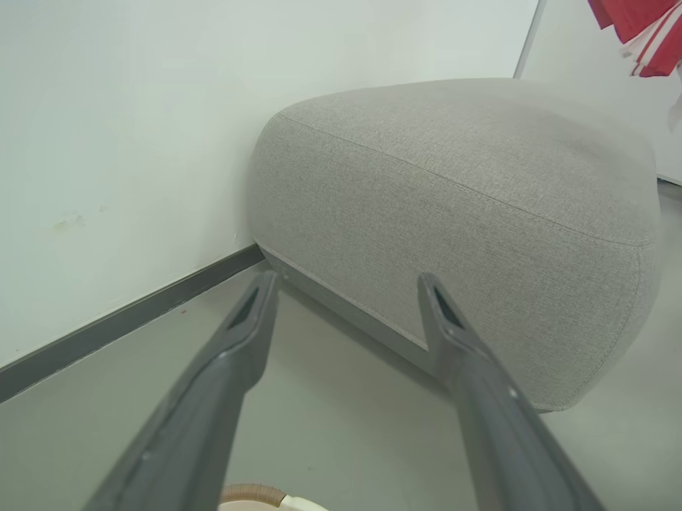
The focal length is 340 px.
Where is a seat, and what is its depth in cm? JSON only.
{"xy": [457, 177], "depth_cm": 37.6}
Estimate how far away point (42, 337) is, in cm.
44.0
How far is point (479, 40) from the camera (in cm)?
107.1
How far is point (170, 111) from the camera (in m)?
0.441
